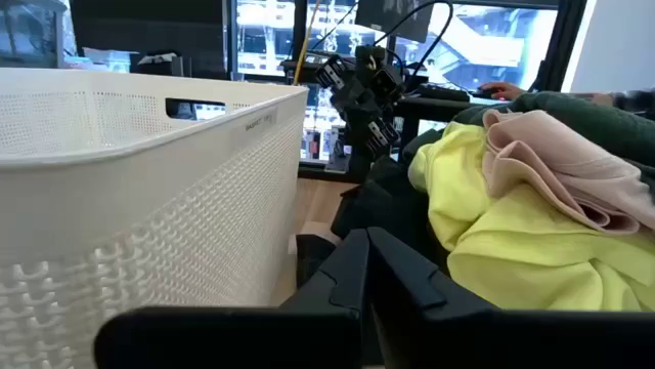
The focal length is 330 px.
> Estimate the camera's range to the spot at 312,264. Measure in cm. Answer in a sentence.
The camera is separated from the spot at 312,264 by 40.6 centimetres.
> distance camera the spot at 399,220
Measure in cm. Answer in a sentence.
The picture puts the spot at 399,220 at a depth of 33.9 centimetres.
> Which is closer: the spot at 402,166, the spot at 356,248? Answer in a sentence.
Of the spot at 402,166 and the spot at 356,248, nearest the camera position is the spot at 356,248.
> How far does the camera sit from the spot at 338,60? Measure in cm. Answer in a sentence.
The camera sees the spot at 338,60 at a depth of 58.3 centimetres.
> Is the spot at 69,113 or the spot at 132,327 the nearer one? Answer in a sentence.
The spot at 69,113 and the spot at 132,327 differ in depth, and the closer of them is the spot at 132,327.
> Length of the straight line joining the spot at 402,166 and the spot at 399,220? Measure in cm. Answer in a sentence.
The segment joining the spot at 402,166 and the spot at 399,220 has a length of 13.1 centimetres.
> I'd like to know the distance between the spot at 356,248 and the spot at 69,113. Measure in cm. Answer in a sentence.
From the spot at 356,248 to the spot at 69,113 it is 45.7 centimetres.
